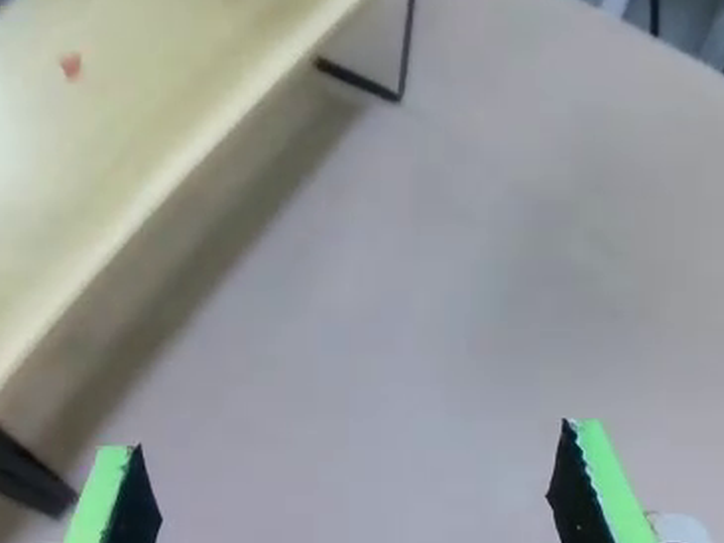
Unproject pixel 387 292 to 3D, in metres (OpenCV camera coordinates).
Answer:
(0.018, 0.015, 0.505)

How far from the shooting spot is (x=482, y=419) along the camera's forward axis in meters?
0.465

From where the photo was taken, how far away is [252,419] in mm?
457

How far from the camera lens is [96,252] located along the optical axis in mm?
329

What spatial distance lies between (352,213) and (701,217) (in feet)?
0.945

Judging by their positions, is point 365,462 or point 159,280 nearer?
point 365,462

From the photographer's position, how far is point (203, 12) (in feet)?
1.349

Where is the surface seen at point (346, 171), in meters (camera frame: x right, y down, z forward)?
(-0.012, -0.078, 0.553)

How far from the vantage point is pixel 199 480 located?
17.16 inches

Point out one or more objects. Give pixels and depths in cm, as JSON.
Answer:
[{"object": "shelves", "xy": [14, 209], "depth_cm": 33.8}]

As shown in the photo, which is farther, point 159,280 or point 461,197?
point 461,197

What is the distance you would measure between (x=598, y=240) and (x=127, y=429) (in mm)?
369

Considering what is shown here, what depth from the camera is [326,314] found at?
495mm

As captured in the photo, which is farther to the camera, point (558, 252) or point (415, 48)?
point (415, 48)

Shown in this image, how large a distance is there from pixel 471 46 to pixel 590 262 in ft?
0.769

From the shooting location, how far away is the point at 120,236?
333 mm

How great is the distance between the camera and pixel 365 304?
0.500 m

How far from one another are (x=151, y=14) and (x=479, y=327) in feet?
0.984
